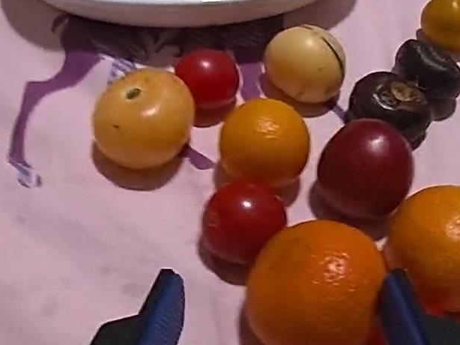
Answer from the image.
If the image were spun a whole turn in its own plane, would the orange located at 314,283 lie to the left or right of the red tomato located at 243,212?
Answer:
right
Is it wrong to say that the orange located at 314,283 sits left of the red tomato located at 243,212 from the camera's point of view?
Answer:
yes
